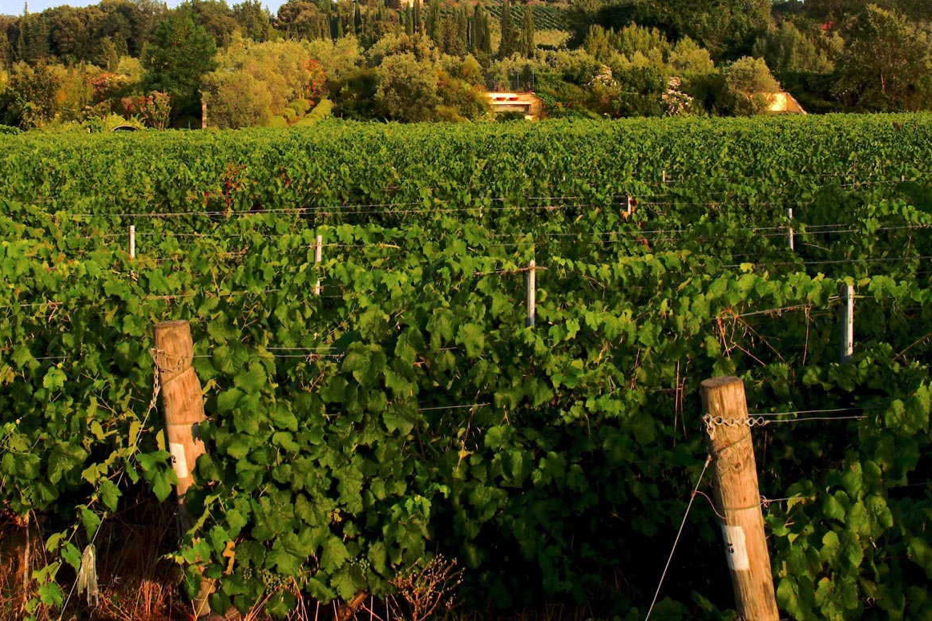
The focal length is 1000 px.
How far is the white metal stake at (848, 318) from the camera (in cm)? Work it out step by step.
Edge pixels: (848, 283), (847, 362)
Physical size ≈ 38.2 cm
Size in pixels = √((848 - 847)² + (362 - 283)²) = 79 px
Distance = focal length · physical size / size in pixels = 1000 · 38.2 / 79 = 483.5 cm
